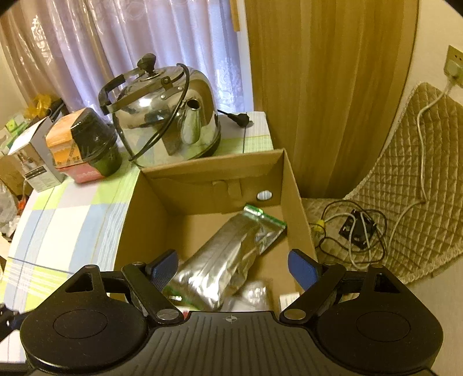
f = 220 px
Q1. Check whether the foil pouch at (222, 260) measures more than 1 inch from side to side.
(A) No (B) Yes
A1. B

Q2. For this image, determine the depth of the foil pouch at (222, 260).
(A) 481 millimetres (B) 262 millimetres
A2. B

